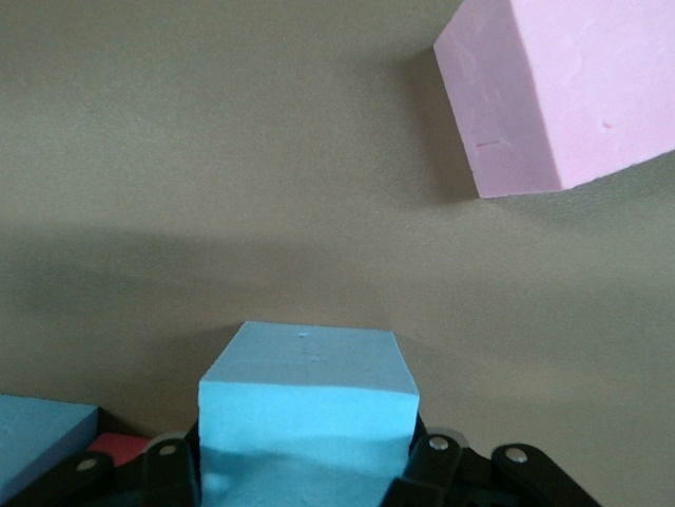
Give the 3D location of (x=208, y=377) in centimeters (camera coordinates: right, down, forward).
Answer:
(-3.6, 3.4, 11.2)

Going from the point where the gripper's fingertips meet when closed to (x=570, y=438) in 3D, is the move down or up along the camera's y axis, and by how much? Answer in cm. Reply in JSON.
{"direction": "down", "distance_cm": 1.9}

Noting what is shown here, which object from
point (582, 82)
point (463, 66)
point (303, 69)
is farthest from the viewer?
point (303, 69)

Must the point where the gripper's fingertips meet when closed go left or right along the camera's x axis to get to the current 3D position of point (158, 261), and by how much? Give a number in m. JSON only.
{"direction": "left", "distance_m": 0.062}

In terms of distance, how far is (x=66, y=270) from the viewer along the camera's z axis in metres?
0.164

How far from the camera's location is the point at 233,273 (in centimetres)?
16.5

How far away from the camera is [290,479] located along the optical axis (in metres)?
0.114

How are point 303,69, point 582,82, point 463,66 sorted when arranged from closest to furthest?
1. point 582,82
2. point 463,66
3. point 303,69

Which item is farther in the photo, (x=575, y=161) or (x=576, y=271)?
(x=576, y=271)

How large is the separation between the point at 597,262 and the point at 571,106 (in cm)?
9.0

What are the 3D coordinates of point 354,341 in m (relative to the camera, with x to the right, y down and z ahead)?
(0.006, 0.032, 0.152)

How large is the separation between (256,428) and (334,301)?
6.6 cm

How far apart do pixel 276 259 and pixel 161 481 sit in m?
0.088

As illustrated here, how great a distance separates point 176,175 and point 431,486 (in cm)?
13.8

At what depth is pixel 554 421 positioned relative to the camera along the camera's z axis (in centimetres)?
17.3

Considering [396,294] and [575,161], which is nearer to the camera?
[575,161]

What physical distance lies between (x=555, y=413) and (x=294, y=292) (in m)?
0.122

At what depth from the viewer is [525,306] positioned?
16.8 cm

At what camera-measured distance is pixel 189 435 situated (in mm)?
121

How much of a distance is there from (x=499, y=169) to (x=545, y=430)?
11.5 cm

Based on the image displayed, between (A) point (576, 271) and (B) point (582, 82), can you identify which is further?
(A) point (576, 271)

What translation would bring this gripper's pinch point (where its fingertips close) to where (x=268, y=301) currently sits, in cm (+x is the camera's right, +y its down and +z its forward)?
(-1.8, -4.1, 0.3)

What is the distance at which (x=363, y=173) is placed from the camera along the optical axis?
0.528 ft

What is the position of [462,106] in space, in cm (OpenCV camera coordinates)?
(4.5, -5.4, 14.8)

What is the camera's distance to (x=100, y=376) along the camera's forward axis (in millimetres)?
169

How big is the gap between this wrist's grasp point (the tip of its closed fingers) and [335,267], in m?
0.056

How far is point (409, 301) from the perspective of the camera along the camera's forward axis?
0.168 m
